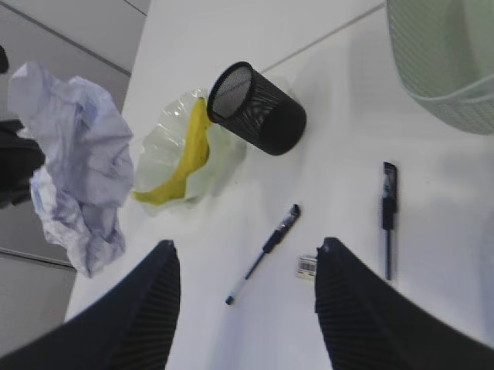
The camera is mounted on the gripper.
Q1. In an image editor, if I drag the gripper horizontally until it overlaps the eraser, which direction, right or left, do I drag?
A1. Right.

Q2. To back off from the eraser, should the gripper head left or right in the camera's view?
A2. Left.

